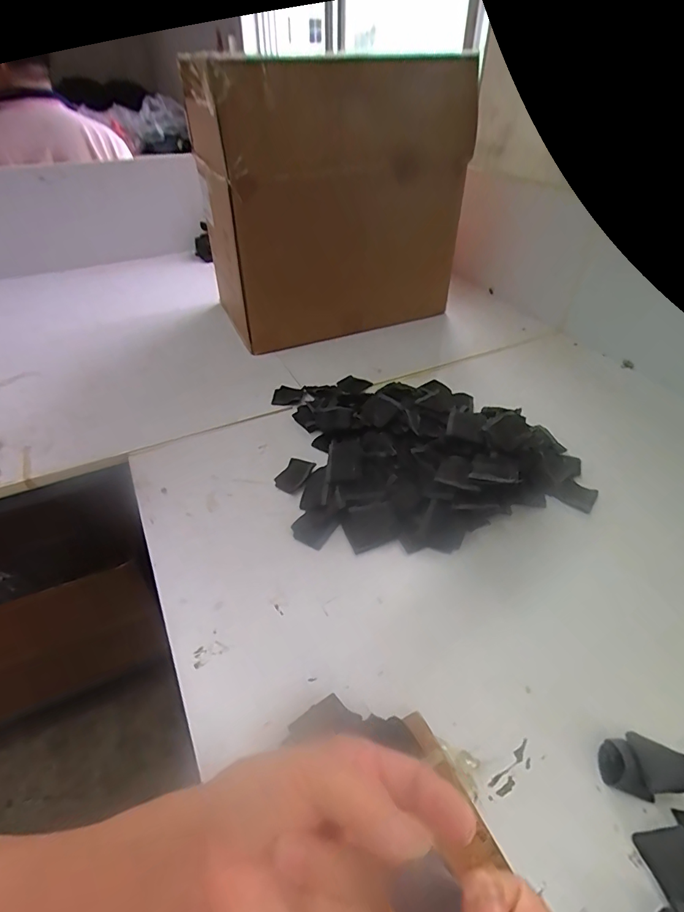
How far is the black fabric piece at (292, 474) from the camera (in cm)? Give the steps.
Edge pixels: (305, 460), (284, 492)
Actual size ≈ 5.4 cm
Size in the image = √((305 − 284)² + (492 − 460)²) = 38 px
Focal length ≈ 460 px
Distance from the camera = focal length × actual size ÷ size in the image = 460 × 5.4 ÷ 38 = 65.4 cm
